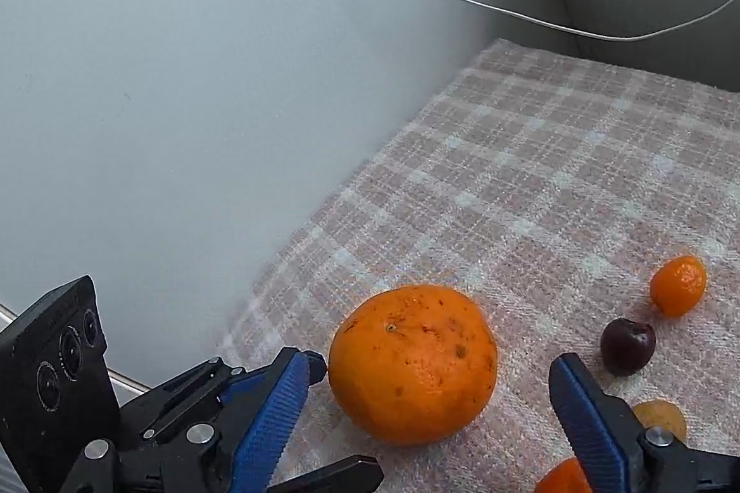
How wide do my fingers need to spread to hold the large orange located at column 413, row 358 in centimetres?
Somewhere near 6.9 centimeters.
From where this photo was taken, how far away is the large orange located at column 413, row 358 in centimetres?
Approximately 14.1 centimeters.
